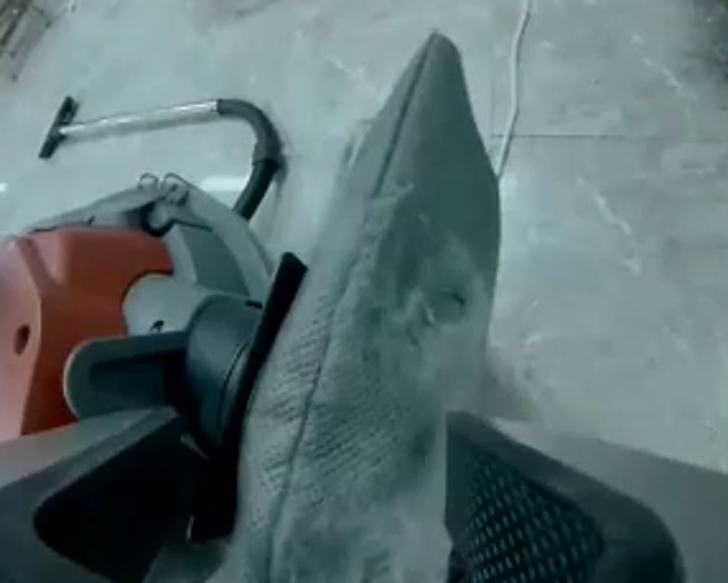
**Question:** Range to the red vacuum cleaner near <62, 306> in millimetres? Roughly is fine. Digits only.
**Answer:** 116

**Question:** Range to the surface at <126, 82> in millimetres? Roughly is fine. Digits only.
**Answer:** 919

**Question:** Range to the surface at <16, 52> in millimetres? Roughly is fine. Digits only.
**Answer:** 1819

**Question:** Range to the surface at <8, 428> in millimetres? Roughly is fine. Digits only.
**Answer:** 102

**Question:** Range to the surface at <632, 75> in millimetres? Roughly is fine. Digits only.
**Answer:** 433

**Question:** Range to the surface at <215, 128> in millimetres? Roughly is fine. Digits only.
**Answer:** 710

**Question:** Need depth of the surface at <520, 240> from the camera. [millimetres] Roughly is fine. Digits only.
**Answer:** 469

**Question:** 2000mm — is the surface at <98, 141> closer than that to the camera? True or false?
**Answer:** true

